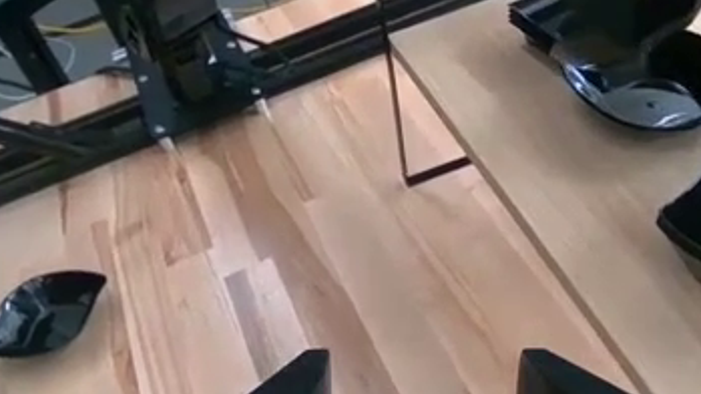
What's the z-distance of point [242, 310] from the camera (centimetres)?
52.6 cm
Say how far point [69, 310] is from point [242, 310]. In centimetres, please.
14.7 cm
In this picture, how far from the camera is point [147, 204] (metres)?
0.645 m
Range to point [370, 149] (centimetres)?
63.7 cm
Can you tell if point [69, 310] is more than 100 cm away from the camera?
no
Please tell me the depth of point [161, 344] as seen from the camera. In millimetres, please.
519 mm
